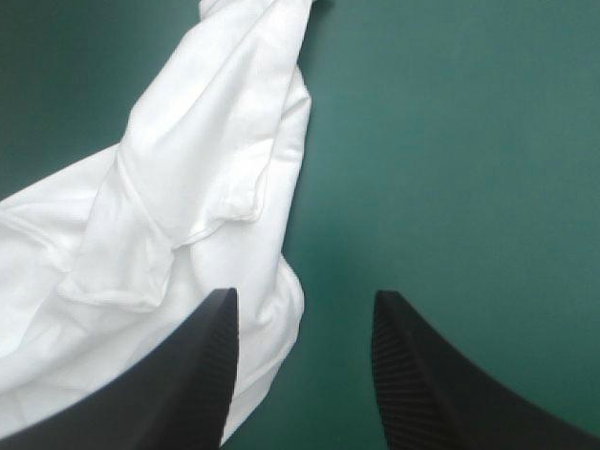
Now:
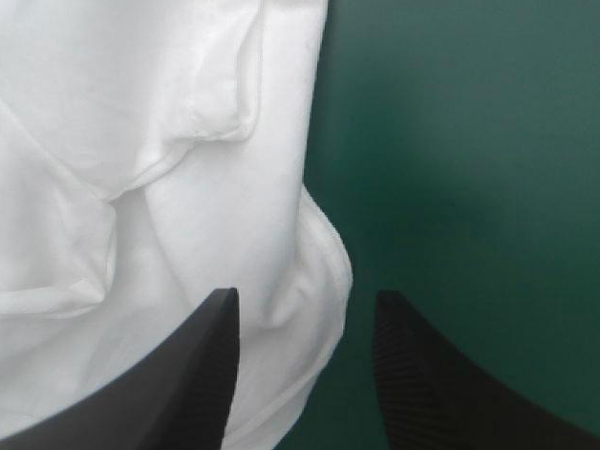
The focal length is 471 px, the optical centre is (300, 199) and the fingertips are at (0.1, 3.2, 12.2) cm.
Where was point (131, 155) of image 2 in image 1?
[189, 225]
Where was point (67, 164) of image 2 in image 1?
[159, 225]
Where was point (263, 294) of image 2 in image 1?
[254, 305]
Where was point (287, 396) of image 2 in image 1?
[262, 371]
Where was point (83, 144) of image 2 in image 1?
[170, 215]
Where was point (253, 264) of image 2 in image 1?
[250, 288]
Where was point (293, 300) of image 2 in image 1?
[271, 311]
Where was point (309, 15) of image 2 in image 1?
[292, 166]
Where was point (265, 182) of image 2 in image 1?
[262, 243]
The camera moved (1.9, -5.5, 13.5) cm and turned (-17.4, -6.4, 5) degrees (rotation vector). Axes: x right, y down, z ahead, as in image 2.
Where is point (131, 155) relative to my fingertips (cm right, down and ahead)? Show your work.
In image 1: (189, 225)
Lens distortion: small
Corrected for the turn = (189, 225) rotated by (17.4, 6.4, -5) degrees = (238, 88)
Parallax in x = 238 - 131 = 107 px
Pixels from centre = 238 - 300 = -62 px
Depth = (focal length * move right - pixels from centre * move ahead) / parallax = (471 * 1.9 - (-62) * 13.5) / 107 = (894.9 - (-837)) / 107 = 1731.9 / 107 = 16.2 cm
Right of the camera = (x - centre x) * depth / focal length = (131 - 300) * 16.2 / 471 = -5.8 cm
Down from the camera = (y - centre y) * depth / focal length = (155 - 199) * 16.2 / 471 = -1.5 cm
From the fingertips = (right, down, depth) - fingertips = (-5.8, -1.5, 16.2) - (0.1, 3.2, 12.2) = (-5.9, -4.7, 4.0) cm
If I closed now, would that point be between the fingertips? no
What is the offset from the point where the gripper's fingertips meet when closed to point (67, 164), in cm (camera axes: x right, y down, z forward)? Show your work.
In image 1: (159, 225)
Lens distortion: small
Corrected for the turn = (159, 225) rotated by (17.4, 6.4, -5) degrees = (209, 91)
Parallax in x = 209 - 67 = 142 px
Pixels from centre = 209 - 300 = -91 px
Depth = (focal length * move right - pixels from centre * move ahead) / parallax = (471 * 1.9 - (-91) * 13.5) / 142 = (894.9 - (-1228.5)) / 142 = 2123.4 / 142 = 15.0 cm
Right of the camera = (x - centre x) * depth / focal length = (67 - 300) * 15.0 / 471 = -7.4 cm
Down from the camera = (y - centre y) * depth / focal length = (164 - 199) * 15.0 / 471 = -1.1 cm
From the fingertips = (right, down, depth) - fingertips = (-7.4, -1.1, 15.0) - (0.1, 3.2, 12.2) = (-7.5, -4.3, 2.8) cm
If I closed now, would that point be between the fingertips? no
